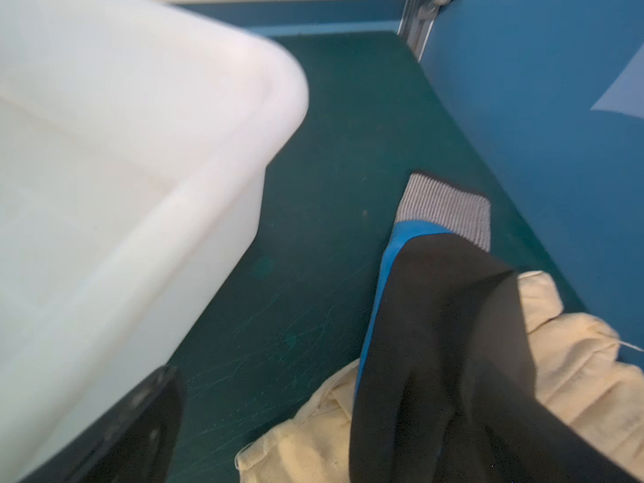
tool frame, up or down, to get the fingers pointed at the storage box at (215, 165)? It's up.
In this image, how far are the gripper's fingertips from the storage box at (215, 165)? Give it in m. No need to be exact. The storage box at (215, 165) is 0.08 metres away.
